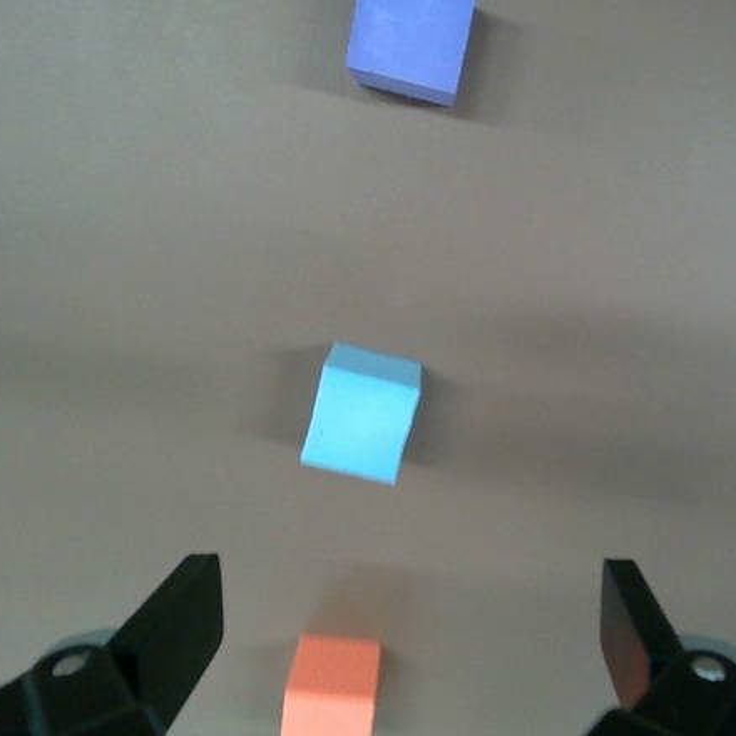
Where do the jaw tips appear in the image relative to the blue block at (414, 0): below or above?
below
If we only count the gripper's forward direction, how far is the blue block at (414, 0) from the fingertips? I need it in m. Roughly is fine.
0.20 m
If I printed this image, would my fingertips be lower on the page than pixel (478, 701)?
no
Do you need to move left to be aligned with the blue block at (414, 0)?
yes
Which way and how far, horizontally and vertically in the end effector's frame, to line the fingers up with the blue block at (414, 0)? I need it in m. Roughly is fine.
left by 0.01 m and up by 0.21 m
